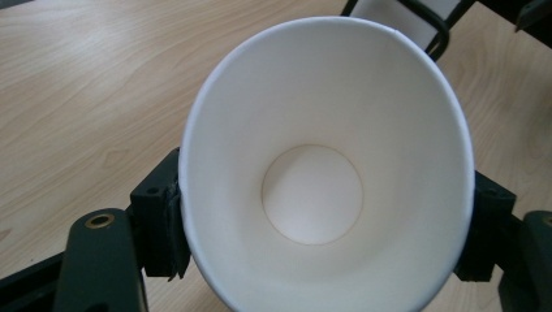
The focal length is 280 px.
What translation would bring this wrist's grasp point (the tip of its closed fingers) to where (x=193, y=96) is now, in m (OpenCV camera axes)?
(-0.085, -0.056, 0.146)

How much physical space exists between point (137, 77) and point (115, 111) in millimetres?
41

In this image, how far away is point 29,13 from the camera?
0.863 ft

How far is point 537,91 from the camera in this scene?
39.1 centimetres

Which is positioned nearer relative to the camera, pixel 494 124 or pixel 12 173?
pixel 12 173

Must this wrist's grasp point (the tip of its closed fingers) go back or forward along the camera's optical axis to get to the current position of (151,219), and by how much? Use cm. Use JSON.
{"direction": "back", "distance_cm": 4.4}

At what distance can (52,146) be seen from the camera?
0.681ft

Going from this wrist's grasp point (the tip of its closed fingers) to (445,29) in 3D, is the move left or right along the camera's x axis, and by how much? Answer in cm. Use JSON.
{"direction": "right", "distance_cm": 9.0}

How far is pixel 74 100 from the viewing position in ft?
0.752

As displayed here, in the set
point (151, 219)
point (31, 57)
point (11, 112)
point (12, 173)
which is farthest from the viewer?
point (31, 57)

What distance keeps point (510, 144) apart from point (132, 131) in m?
0.400

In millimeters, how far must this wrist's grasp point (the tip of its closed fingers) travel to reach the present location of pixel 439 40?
130

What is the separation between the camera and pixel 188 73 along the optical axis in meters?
0.269

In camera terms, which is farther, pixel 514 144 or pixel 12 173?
pixel 514 144

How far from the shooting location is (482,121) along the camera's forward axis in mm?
333

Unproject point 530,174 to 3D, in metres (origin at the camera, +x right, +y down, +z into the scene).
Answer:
(0.278, 0.020, 0.307)

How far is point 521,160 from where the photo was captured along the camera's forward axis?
31.4 cm

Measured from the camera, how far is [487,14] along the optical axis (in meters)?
0.478

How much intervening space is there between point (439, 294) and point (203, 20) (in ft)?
1.129

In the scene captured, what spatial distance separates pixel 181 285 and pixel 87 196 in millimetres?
91

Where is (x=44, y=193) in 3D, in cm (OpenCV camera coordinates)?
(-15.8, 2.5, 19.1)

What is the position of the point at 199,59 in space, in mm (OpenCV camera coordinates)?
(-76, -97, 281)

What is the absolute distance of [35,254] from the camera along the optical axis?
174 mm

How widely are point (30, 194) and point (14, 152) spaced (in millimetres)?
36

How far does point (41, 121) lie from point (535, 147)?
0.501m

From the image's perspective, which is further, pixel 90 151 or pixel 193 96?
pixel 193 96

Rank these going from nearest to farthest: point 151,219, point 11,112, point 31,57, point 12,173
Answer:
point 151,219, point 12,173, point 11,112, point 31,57
